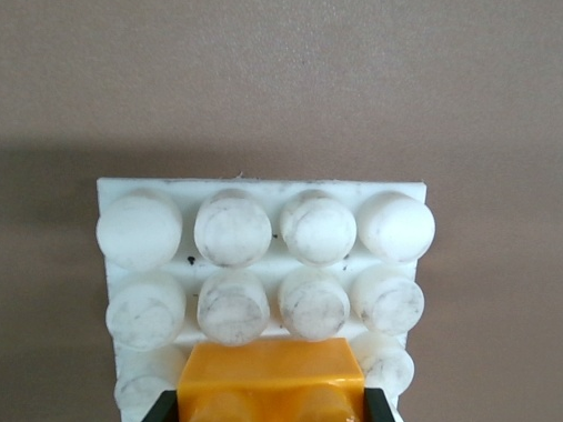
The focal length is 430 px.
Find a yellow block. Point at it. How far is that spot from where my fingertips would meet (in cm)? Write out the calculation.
Where the fingertips would meet: pixel (274, 407), depth ~ 16.4 cm
Yellow block: pixel (264, 401), depth ~ 14.0 cm
Ahead = object depth - fingertip depth = 14.0 - 16.4 = -2.4 cm
Right of the fingertips ~ -0.1 cm
Down from the fingertips ~ -1.1 cm
Total distance = sqrt(ahead**2 + right**2 + down**2) = sqrt((-2.4)**2 + (-0.1)**2 + (-1.1)**2) = 2.6 cm
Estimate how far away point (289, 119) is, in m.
0.165
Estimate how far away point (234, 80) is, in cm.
15.7
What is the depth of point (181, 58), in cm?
15.1
